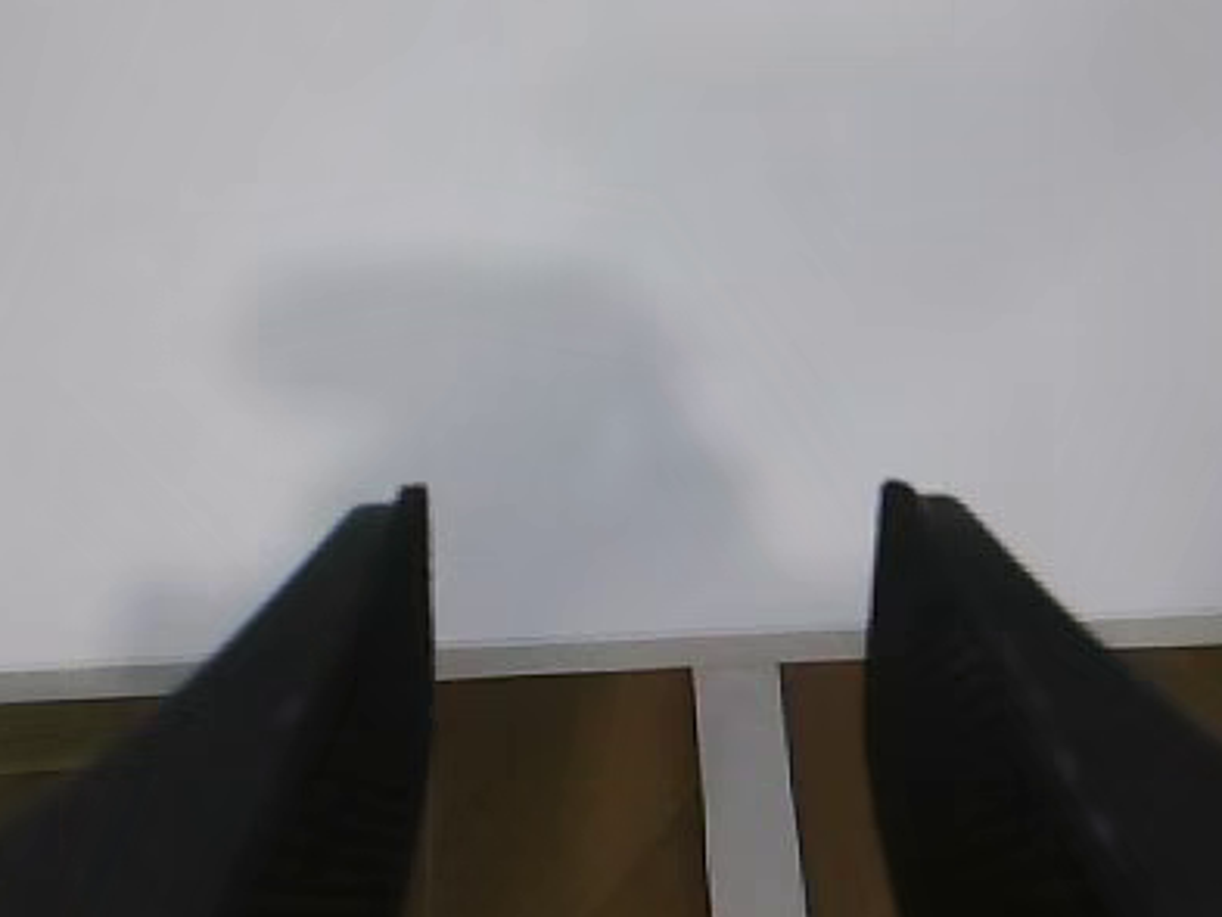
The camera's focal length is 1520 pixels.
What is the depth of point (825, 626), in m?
0.350
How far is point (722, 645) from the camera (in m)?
0.349
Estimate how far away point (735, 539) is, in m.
0.360
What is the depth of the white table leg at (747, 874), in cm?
111.5
